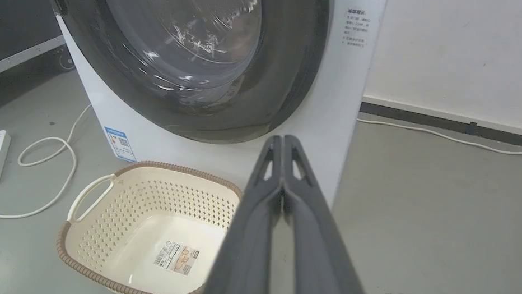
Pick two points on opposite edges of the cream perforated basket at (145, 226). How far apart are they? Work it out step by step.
True size ≈ 25.3 cm
Endpoints: (117, 293), (171, 165)
Size in pixels = √((171 − 117)² + (293 − 165)²) = 139 px
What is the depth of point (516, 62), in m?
0.767
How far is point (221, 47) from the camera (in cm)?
47.6
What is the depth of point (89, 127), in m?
0.926
